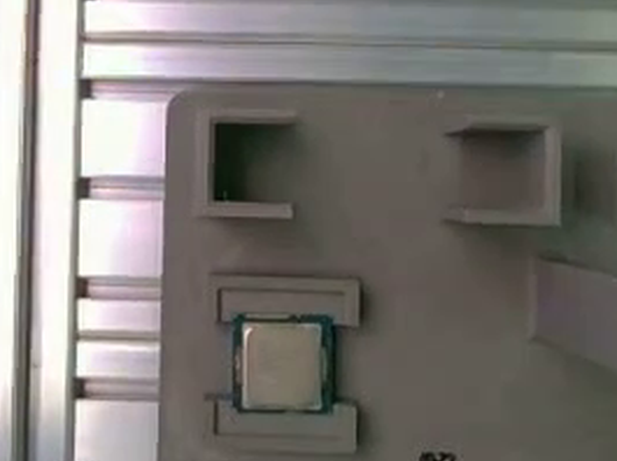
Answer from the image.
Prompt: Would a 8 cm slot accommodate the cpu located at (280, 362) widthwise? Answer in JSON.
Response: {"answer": true}

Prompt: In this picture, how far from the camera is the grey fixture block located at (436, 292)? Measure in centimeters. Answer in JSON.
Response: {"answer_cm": 35.8}

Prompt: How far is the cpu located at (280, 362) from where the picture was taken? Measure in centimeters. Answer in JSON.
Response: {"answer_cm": 34.5}

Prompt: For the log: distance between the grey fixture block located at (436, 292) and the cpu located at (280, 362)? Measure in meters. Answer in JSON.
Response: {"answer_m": 0.068}

